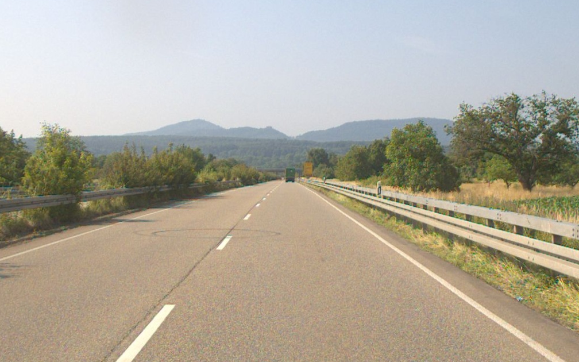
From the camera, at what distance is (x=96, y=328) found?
9313 millimetres

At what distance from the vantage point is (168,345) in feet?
27.4

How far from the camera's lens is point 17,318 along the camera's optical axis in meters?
9.97

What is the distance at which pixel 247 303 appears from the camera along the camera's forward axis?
1117cm

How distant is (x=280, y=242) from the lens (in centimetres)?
2065

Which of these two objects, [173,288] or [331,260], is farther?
[331,260]

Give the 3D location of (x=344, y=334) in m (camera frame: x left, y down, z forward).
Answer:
(-0.53, 1.41, 8.95)

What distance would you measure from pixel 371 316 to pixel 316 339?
1.56 m

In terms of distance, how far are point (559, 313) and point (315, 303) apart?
284 centimetres

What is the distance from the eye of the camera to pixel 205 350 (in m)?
8.18

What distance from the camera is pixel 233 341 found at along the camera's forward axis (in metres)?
8.67

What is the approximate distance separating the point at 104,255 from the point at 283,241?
485 centimetres

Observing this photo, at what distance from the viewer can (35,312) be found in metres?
10.4

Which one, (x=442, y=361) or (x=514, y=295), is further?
(x=514, y=295)

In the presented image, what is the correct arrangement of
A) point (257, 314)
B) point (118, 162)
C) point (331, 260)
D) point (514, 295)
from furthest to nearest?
point (118, 162)
point (331, 260)
point (514, 295)
point (257, 314)

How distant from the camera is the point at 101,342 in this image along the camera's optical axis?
28.1 feet

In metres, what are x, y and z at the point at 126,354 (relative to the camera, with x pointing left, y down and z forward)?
(1.39, 1.40, 7.92)

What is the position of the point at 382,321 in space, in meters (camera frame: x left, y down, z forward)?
(-0.98, 1.41, 9.78)

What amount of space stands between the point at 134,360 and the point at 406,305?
4217 millimetres

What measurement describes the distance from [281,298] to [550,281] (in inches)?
141

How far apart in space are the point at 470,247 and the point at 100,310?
9400 mm

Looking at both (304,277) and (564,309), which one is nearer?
(564,309)

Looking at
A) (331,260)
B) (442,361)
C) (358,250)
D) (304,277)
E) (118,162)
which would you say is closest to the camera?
(442,361)
